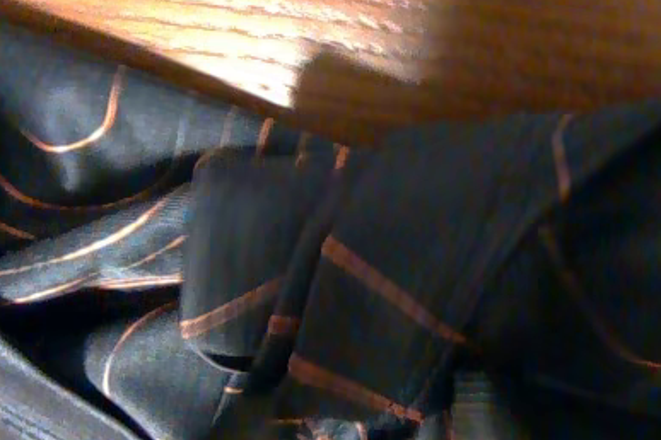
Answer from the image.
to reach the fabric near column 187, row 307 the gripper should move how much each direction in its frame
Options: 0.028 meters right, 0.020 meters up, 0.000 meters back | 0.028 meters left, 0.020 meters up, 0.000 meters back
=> 0.028 meters left, 0.020 meters up, 0.000 meters back
